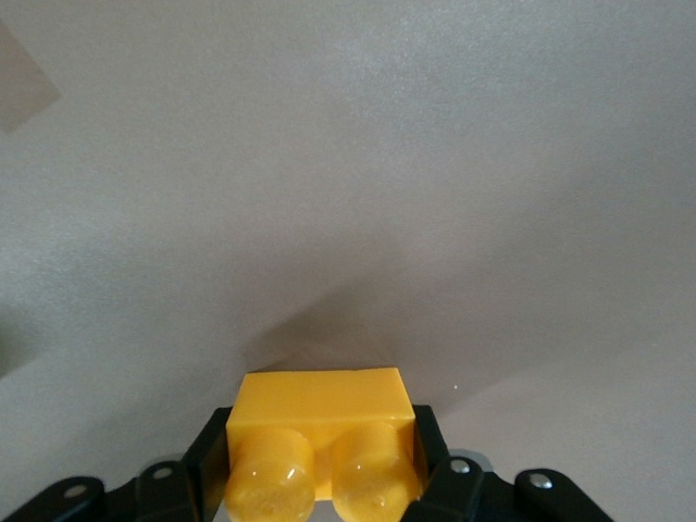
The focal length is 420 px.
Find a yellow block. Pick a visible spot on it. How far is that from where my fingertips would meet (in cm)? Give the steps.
Where the fingertips would meet: at (324, 425), depth ≈ 16.4 cm
Yellow block: at (315, 435), depth ≈ 13.6 cm
Forward = object depth - fingertip depth = 13.6 - 16.4 = -2.8 cm
Right of the fingertips ≈ -0.1 cm
Down from the fingertips ≈ -0.7 cm
Total distance = sqrt(forward^2 + right^2 + down^2) = sqrt((-2.8)^2 + (-0.1)^2 + (-0.7)^2) = 2.9 cm
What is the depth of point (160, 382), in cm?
16.4
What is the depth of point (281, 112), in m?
0.149
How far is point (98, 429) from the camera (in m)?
0.165
